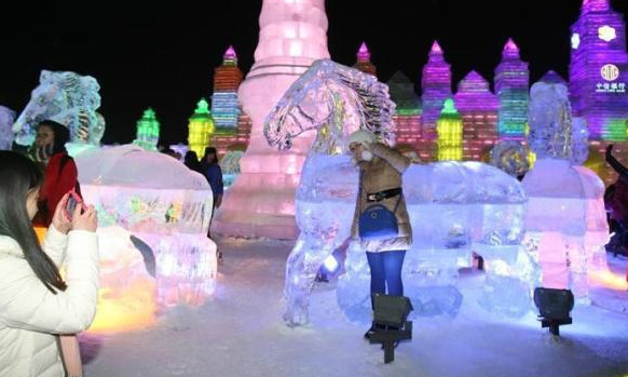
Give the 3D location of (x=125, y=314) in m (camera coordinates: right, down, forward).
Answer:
(-1.50, 1.01, 3.84)

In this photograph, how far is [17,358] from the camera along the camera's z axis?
1.41 meters

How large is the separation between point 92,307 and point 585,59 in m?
50.7

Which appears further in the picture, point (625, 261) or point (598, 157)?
point (598, 157)

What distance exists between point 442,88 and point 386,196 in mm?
44476

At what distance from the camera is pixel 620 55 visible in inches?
1695

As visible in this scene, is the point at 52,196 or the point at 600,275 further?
the point at 600,275

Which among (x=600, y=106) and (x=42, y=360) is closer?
(x=42, y=360)

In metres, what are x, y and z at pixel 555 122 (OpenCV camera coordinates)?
(2.39, -0.65, 4.82)

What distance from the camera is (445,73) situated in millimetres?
45354

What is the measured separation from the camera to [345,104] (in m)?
4.06

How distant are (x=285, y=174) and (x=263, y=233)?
121 centimetres

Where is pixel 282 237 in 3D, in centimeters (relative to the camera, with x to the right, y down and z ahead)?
(-53, 81, 808)

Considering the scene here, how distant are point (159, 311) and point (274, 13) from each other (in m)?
6.70

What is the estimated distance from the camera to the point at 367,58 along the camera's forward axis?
42.9 meters

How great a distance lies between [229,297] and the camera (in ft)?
14.5

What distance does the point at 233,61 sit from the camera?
44269 mm

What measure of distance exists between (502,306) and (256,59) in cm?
695

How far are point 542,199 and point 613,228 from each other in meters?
5.31

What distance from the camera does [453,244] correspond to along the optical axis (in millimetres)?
4007

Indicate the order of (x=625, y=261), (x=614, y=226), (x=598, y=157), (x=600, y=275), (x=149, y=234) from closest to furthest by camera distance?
(x=149, y=234) → (x=600, y=275) → (x=625, y=261) → (x=614, y=226) → (x=598, y=157)

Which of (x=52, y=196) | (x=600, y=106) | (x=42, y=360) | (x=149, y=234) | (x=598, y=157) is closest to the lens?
(x=42, y=360)

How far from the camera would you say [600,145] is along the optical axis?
3945 centimetres
